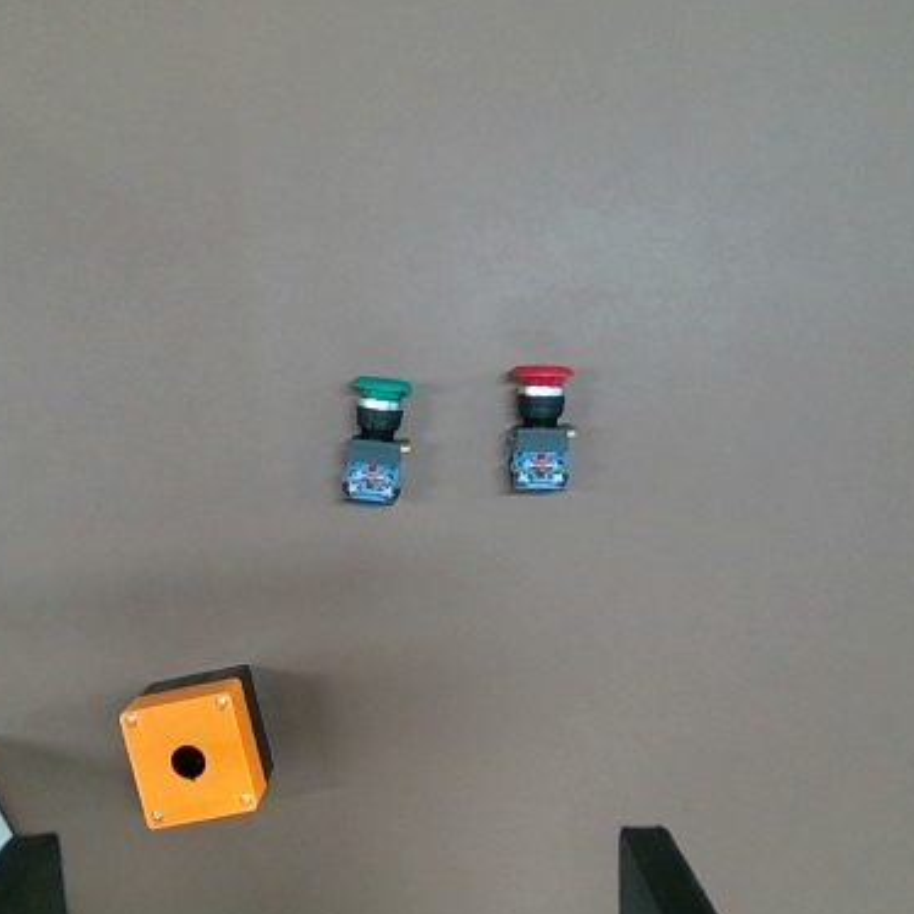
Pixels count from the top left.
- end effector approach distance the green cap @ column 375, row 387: 43.9 cm
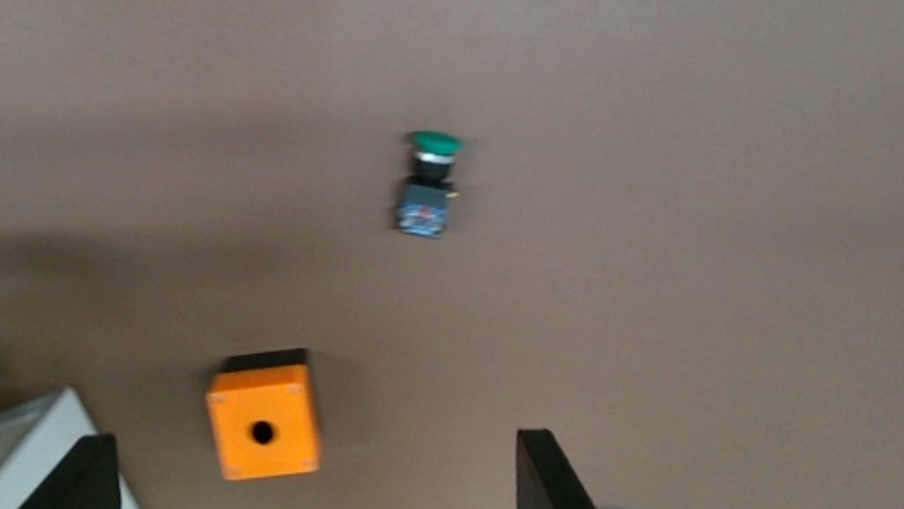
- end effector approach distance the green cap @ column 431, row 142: 35.4 cm
